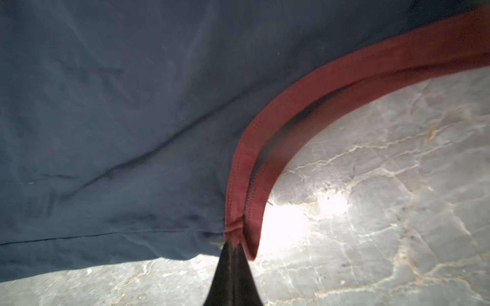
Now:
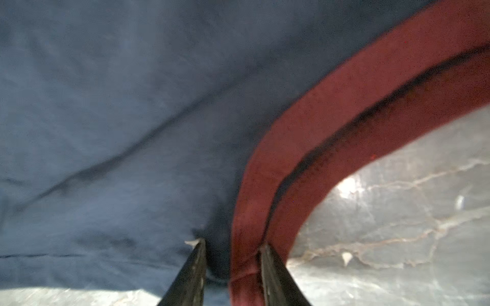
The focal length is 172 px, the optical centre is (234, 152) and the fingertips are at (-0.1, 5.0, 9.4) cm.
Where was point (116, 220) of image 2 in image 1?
[142, 201]
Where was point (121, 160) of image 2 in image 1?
[151, 155]
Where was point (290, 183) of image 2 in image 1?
[260, 163]
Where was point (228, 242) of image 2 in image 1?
[222, 209]
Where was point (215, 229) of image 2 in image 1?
[214, 198]
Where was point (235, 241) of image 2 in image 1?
[227, 207]
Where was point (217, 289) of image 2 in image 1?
[216, 237]
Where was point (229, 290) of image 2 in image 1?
[223, 237]
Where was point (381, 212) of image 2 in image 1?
[315, 180]
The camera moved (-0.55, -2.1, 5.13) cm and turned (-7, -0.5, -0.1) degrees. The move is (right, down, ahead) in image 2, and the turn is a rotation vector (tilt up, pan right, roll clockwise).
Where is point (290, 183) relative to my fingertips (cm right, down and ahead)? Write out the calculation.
In image 1: (260, 163)
Lens distortion: small
With the camera's turn undone = (260, 163) rotated by (7, 0.5, 0.1) degrees = (262, 142)
Disparity in y = 142 - 183 = -41 px
Pixels from centre = 142 - 152 = -10 px
Depth = (focal length · move down - pixels from centre · move ahead) / disparity = (172 · (-2.1) - (-10) · 5.13) / (-41) = (-361.2 - (-51.3)) / (-41) = -309.9 / (-41) = 7.6 cm
Right of the camera = (x - centre x) · depth / focal length = (290 - 234) · 7.6 / 172 = 2.5 cm
Down from the camera = (y - centre y) · depth / focal length = (183 - 152) · 7.6 / 172 = 1.4 cm
Offset = (right, down, depth) - fingertips = (2.5, 1.4, 7.6) - (-0.1, 5.0, 9.4) = (2.6, -3.6, -1.8) cm
Between the fingers? no
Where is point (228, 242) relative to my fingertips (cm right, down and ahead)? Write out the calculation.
In image 1: (222, 209)
Lens distortion: small
With the camera's turn undone = (222, 209) rotated by (7, 0.5, 0.1) degrees = (224, 186)
Disparity in y = 186 - 242 = -56 px
Pixels from centre = 186 - 152 = 34 px
Depth = (focal length · move down - pixels from centre · move ahead) / disparity = (172 · (-2.1) - 34 · 5.13) / (-56) = (-361.2 - 174.42) / (-56) = -535.62 / (-56) = 9.6 cm
Right of the camera ≈ -0.4 cm
Down from the camera ≈ 4.7 cm
Offset = (right, down, depth) - fingertips = (-0.4, 4.7, 9.6) - (-0.1, 5.0, 9.4) = (-0.3, -0.3, 0.2) cm
Between the fingers? yes
